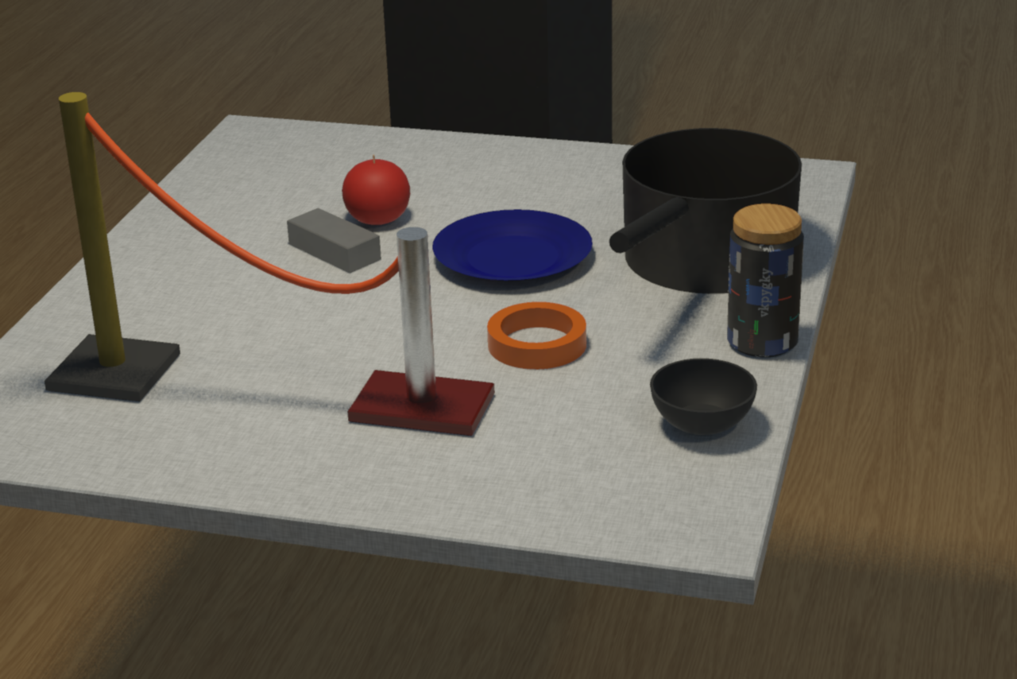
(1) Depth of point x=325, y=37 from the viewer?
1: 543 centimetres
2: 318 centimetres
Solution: 1
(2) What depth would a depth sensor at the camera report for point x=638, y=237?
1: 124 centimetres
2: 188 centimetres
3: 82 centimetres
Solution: 2
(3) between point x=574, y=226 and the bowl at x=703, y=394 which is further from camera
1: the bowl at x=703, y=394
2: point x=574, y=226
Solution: 2
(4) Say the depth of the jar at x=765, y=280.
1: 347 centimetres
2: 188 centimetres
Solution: 2
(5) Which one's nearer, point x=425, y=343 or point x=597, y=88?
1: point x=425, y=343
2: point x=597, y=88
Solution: 1
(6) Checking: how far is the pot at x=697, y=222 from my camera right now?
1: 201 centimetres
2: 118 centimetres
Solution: 1
